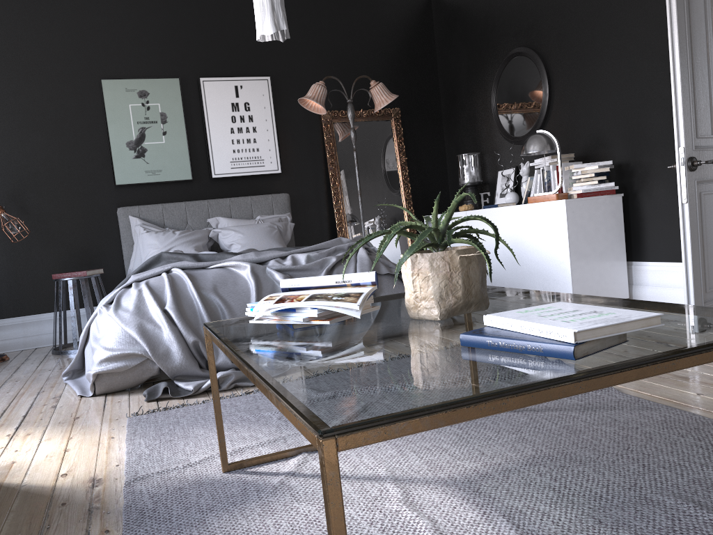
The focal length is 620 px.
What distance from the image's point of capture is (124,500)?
2.13m

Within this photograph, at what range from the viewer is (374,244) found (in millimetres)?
7176

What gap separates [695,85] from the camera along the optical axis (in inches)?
132

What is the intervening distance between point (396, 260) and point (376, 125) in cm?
160

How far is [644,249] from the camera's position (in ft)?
16.1

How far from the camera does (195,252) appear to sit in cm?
586

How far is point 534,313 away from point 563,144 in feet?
15.4

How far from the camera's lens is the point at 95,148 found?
246 inches

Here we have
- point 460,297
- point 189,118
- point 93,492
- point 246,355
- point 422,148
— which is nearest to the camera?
point 246,355

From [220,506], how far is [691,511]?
4.52ft

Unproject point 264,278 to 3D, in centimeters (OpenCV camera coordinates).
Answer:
(-62, -1, 418)

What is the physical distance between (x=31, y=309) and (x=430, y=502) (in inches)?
215

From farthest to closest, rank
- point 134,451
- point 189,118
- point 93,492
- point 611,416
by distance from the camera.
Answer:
point 189,118, point 134,451, point 611,416, point 93,492

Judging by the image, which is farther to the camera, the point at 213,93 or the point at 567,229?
the point at 213,93

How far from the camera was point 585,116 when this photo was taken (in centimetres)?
532

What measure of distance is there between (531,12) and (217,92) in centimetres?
326

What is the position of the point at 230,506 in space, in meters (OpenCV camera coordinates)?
(-0.41, 0.73, 1.98)

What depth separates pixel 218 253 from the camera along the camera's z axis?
4.59 m

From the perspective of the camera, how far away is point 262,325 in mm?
2012

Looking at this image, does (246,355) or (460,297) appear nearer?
(246,355)

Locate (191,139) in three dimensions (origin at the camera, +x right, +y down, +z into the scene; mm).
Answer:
(-1750, -1489, 6562)

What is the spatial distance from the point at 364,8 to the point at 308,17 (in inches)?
27.5

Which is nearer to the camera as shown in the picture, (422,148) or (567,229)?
(567,229)
